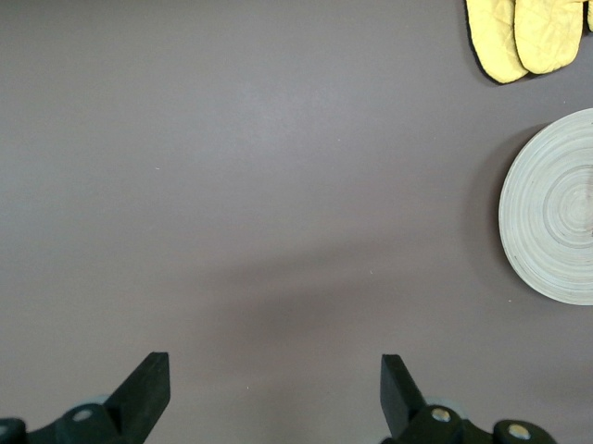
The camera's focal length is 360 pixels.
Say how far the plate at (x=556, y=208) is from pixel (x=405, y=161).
roughly 24.6 cm
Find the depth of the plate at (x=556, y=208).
roughly 55.0 cm
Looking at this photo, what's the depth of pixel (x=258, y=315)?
roughly 57.7 cm
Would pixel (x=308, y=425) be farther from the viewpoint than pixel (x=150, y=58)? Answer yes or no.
yes
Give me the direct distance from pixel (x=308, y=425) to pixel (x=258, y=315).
roughly 21.2 cm
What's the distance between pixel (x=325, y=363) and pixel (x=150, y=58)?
roughly 54.5 cm
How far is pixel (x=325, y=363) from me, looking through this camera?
roughly 59.1 cm
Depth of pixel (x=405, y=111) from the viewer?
roughly 53.8 cm
